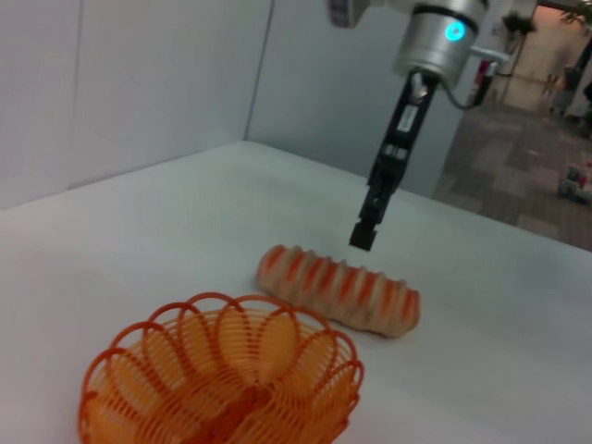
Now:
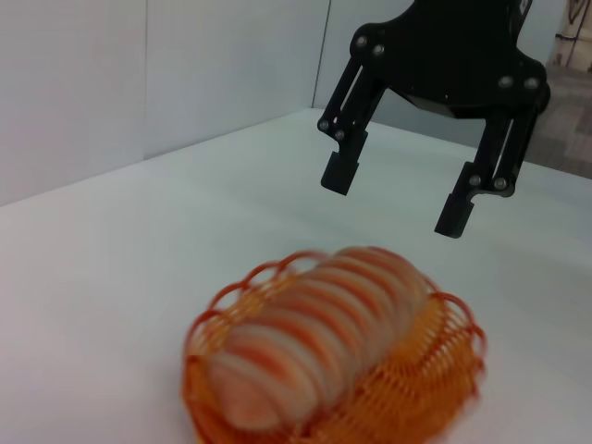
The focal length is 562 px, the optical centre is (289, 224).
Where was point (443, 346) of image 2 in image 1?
[331, 379]
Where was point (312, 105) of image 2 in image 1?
[245, 138]
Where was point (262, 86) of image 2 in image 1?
[193, 119]
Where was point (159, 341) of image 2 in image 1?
[63, 375]
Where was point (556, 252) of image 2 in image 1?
[453, 288]
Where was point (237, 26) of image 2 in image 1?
[167, 63]
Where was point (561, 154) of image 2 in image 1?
[489, 186]
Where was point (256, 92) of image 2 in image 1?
[187, 125]
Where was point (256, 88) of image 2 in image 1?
[187, 121]
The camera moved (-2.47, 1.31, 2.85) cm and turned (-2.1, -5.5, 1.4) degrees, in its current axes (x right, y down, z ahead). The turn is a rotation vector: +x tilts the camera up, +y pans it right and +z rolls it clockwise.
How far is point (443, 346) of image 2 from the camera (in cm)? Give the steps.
Same point in image 1: (331, 379)
Lens distortion: small
Without the rotation = (331, 379) rotated by (2.1, 5.5, -1.4) degrees = (389, 357)
Shift in x = 389 - 443 = -54 px
Pixels from centre = 389 - 289 = 100 px
Depth = (focal length * move right - pixels from centre * move ahead) / shift = (562 * (-2.47) - 100 * 2.85) / (-54) = (-1388.14 - 285) / (-54) = -1673.14 / (-54) = 31.0 cm
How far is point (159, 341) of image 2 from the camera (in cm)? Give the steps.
Same point in image 1: (63, 375)
Lens distortion: small
Without the rotation = (63, 375) rotated by (2.1, 5.5, -1.4) degrees = (129, 353)
Shift in x = 129 - 159 = -30 px
Pixels from centre = 129 - 289 = -160 px
Depth = (focal length * move right - pixels from centre * move ahead) / shift = (562 * (-2.47) - (-160) * 2.85) / (-30) = (-1388.14 - (-456)) / (-30) = -932.14 / (-30) = 31.1 cm
